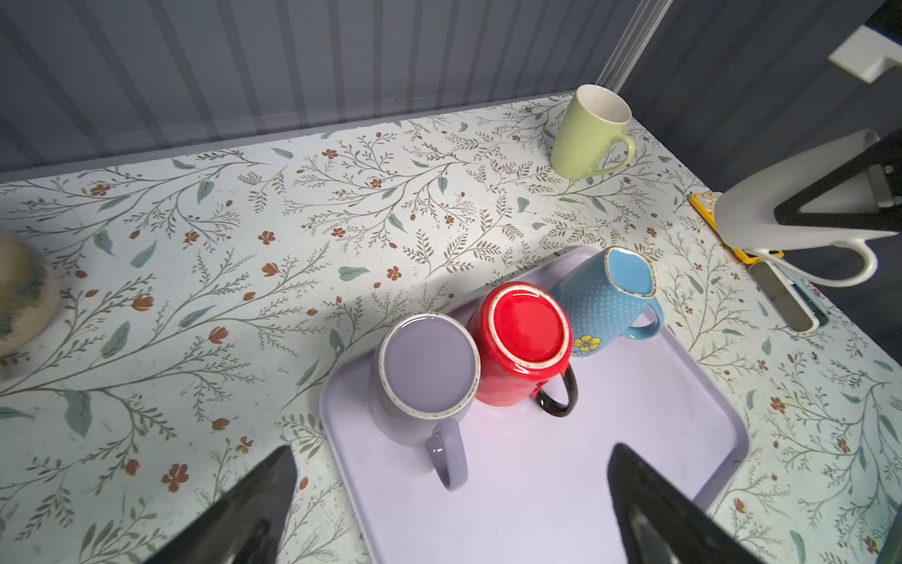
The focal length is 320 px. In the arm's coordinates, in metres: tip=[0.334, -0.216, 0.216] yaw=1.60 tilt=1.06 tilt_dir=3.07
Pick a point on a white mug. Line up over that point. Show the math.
White mug: at (747, 212)
Spot straight below the gripper: (405, 493)
Gap right in the picture ≈ 0.299 m
Gap up in the picture ≈ 0.204 m
Picture right, in the arm's axes = (cos(yaw), sin(yaw)) = (cos(1.60), sin(1.60)) = (-0.029, 1.000)
Picture up, in the arm's axes = (-sin(yaw), cos(yaw)) = (-1.000, -0.029)
Move = gap right × picture right + gap up × picture up = 0.299 × (-0.029, 1.000) + 0.204 × (-1.000, -0.029) = (-0.213, 0.293) m
New position = tip + move = (0.334, -0.216) + (-0.213, 0.293) = (0.121, 0.077) m
Distance to move = √((-0.213)² + 0.293²) = 0.362 m
Lined up before moving (within 0.02 m)? 0.362 ≥ 0.02, so no
